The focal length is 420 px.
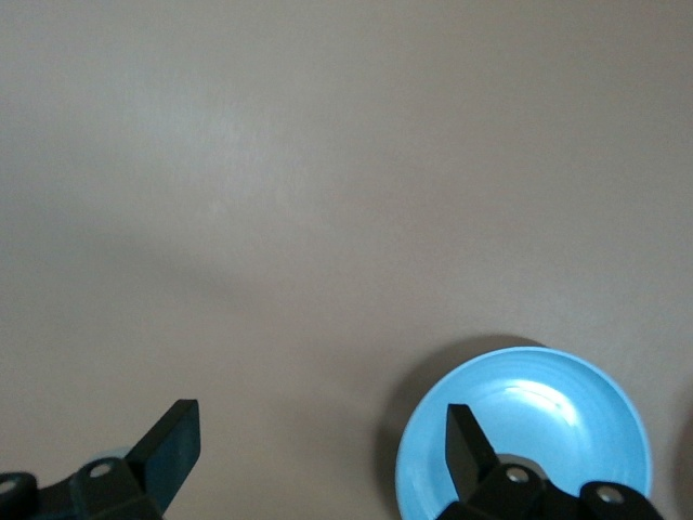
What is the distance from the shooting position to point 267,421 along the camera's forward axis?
0.337m

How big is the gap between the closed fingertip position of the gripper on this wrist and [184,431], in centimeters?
5.2

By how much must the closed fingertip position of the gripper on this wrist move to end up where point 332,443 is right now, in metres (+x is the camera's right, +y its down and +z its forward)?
(-0.003, 0.083, 0.175)

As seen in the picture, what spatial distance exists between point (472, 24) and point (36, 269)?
1.318ft

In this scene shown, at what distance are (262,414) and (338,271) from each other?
0.428 feet

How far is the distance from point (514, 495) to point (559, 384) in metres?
0.276

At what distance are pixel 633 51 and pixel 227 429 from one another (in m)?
0.456

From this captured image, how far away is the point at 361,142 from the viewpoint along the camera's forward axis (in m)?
0.338

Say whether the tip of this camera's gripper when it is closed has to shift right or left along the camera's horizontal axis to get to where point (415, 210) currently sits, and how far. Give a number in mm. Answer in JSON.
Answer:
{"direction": "right", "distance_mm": 63}

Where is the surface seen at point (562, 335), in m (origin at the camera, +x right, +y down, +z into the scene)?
(0.176, 0.059, 0.346)

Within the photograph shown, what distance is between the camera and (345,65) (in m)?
0.337

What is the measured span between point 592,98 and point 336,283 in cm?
26.2

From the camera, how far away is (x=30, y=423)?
0.330 metres

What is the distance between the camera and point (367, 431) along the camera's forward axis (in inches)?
13.41

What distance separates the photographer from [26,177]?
1.074 feet

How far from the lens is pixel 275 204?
335 mm

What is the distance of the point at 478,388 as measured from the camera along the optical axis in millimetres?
335

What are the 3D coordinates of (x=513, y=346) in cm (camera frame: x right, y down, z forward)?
(13.5, 6.7, 34.5)

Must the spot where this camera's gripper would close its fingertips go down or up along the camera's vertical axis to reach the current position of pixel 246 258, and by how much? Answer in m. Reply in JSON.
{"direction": "up", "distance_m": 0.067}

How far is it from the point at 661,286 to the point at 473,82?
232mm

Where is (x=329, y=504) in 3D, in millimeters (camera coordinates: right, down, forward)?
(-16, 195, 340)

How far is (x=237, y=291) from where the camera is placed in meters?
0.335
